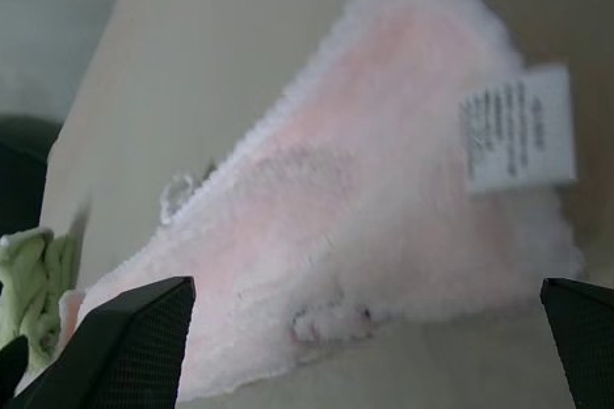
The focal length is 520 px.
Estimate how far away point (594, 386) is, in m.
0.085
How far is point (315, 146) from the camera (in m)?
0.172
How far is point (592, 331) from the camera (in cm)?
8.5
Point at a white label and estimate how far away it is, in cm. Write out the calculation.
Pixel: (518, 126)
Edges: (464, 134), (572, 124)
Size in the image = sqrt((572 - 464)**2 + (134 - 124)**2) = 108 px
Actual size ~ 2.2 cm
Depth = focal length * actual size / size in the image = 520 * 2.2 / 108 = 10.6 cm
